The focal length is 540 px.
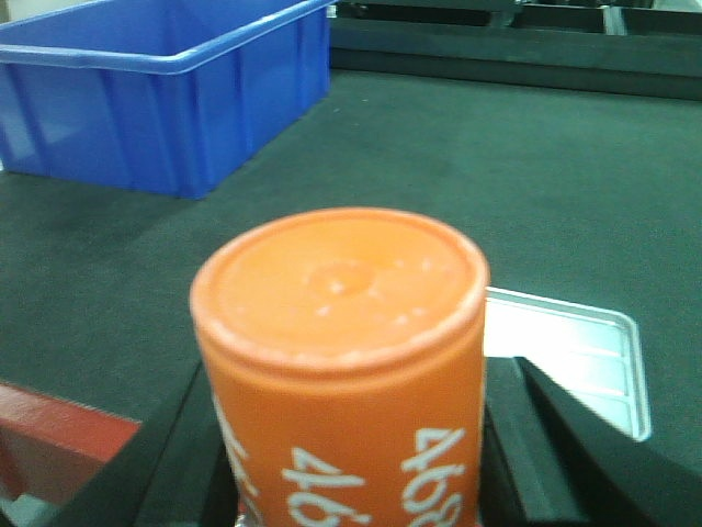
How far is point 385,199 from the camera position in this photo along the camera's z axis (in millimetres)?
668

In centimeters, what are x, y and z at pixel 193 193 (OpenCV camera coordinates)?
(-19.1, -6.2, 65.9)

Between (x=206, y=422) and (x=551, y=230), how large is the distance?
1.874 ft

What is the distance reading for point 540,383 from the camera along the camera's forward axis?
0.094 metres

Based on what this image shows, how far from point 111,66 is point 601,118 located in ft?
2.352

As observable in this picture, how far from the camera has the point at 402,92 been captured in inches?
39.18

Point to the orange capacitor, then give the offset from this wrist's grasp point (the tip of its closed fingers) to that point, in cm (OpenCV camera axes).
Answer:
[340, 361], offset (-0.1, -1.6, -5.3)

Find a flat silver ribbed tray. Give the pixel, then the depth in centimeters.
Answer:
(580, 352), 44.0 centimeters

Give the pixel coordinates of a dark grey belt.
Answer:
[493,165]

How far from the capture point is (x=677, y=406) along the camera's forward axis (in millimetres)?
394

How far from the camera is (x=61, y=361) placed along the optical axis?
440mm

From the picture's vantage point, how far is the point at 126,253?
571 millimetres

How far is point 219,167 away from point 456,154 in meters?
0.330

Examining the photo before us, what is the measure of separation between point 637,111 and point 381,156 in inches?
17.71

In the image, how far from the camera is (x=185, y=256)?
0.563 meters

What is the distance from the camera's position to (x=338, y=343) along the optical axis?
7.0cm

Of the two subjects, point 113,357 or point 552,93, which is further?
point 552,93

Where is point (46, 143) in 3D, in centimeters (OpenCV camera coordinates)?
(-38.1, -12.8, 68.4)

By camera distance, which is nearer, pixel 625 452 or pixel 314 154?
pixel 625 452

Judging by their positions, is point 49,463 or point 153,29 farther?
point 153,29
